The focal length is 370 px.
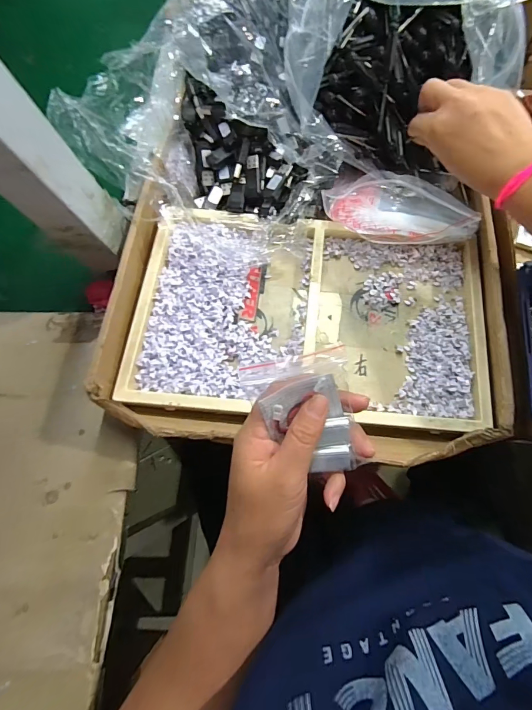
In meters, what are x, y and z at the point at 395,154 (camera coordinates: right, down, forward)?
(0.132, -0.207, 0.338)

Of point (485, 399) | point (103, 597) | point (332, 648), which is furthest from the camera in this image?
point (103, 597)

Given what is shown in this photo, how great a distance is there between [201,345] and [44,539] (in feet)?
0.651

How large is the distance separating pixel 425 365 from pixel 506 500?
294 mm

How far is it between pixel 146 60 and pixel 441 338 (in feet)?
1.217

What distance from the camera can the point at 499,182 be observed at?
250mm

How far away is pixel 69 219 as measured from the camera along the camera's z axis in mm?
296

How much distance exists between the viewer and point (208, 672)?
26.4 cm

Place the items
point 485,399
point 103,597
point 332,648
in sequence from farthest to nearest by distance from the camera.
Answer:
point 103,597 → point 485,399 → point 332,648

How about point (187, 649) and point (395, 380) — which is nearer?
point (187, 649)

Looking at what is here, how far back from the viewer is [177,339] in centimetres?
36.1

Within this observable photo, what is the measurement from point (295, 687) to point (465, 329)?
28.6cm

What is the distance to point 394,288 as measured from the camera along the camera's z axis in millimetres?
360

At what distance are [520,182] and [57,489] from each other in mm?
451

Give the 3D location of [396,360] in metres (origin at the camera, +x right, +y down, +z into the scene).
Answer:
(0.126, 0.000, 0.348)

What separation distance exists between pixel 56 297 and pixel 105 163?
183mm

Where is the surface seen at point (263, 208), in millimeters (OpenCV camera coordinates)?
(-2, -152, 361)

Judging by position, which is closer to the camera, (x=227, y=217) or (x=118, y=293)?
(x=118, y=293)

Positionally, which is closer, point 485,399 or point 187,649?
point 187,649

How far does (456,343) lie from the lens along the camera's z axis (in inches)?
13.19

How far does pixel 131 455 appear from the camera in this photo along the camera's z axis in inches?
14.45

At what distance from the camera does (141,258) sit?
1.210ft

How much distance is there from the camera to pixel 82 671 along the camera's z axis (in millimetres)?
339
